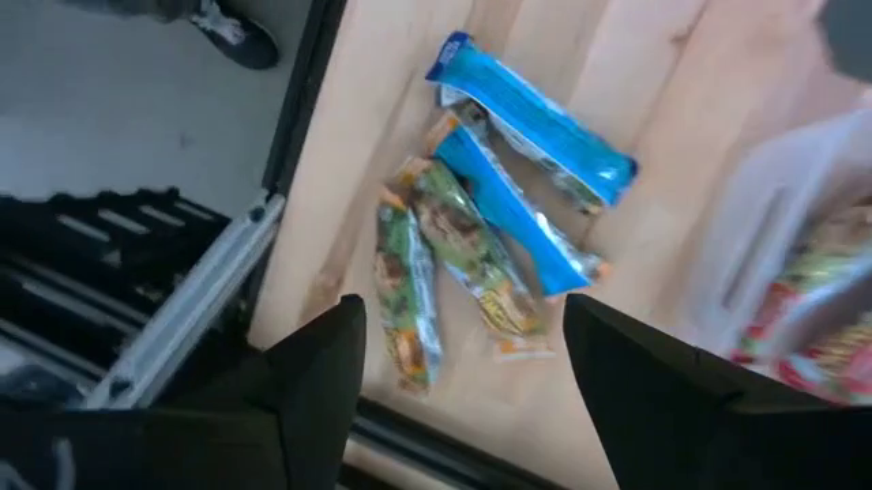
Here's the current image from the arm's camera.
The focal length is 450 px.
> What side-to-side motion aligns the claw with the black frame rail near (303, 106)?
That's 0.092 m to the left.
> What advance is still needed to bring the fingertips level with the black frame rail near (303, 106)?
About 0.190 m, forward only.
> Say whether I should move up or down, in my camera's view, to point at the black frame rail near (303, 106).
Up, in the camera frame.
